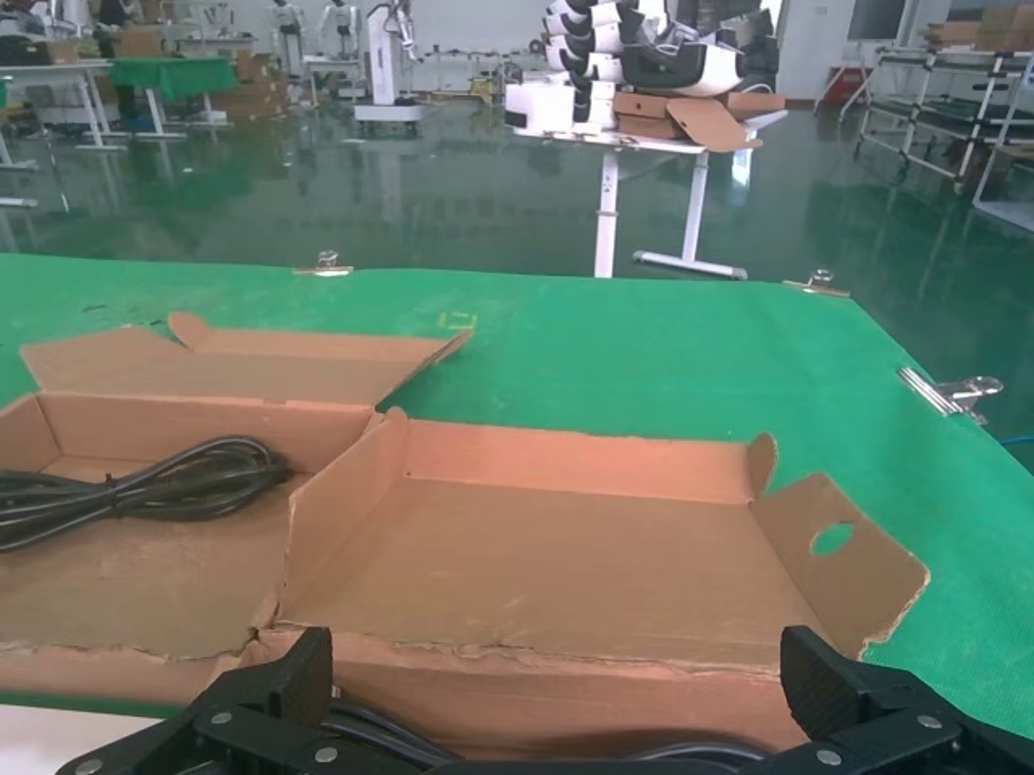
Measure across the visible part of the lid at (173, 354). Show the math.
True size: about 30.1 cm
Opposite edges: (21, 349), (428, 365)
Size in the image = sqrt((428 - 21)^2 + (365 - 349)^2) = 407 px
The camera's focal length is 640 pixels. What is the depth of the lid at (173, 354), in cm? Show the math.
Depth = focal length * true size / size in the image = 640 * 30.1 / 407 = 47.3 cm
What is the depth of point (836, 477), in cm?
41.8
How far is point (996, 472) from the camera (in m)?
0.422
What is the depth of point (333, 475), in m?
0.306
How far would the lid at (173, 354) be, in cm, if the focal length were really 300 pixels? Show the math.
Depth = focal length * true size / size in the image = 300 * 30.1 / 407 = 22.2 cm
